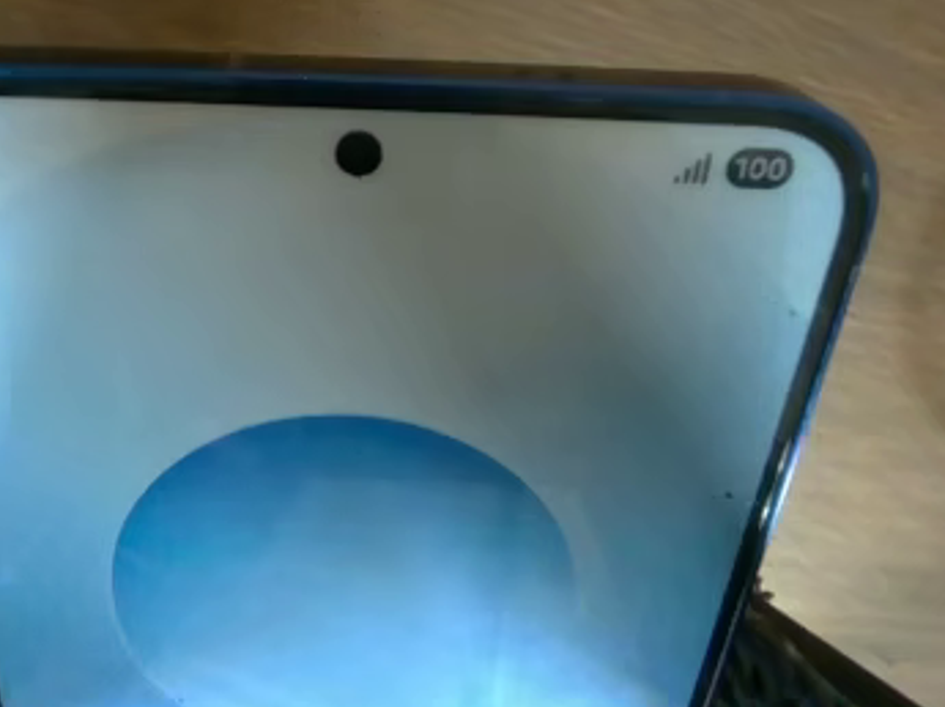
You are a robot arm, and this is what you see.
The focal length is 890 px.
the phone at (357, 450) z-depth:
7.4 cm
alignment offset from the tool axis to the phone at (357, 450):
0.0 cm right and 3.0 cm up
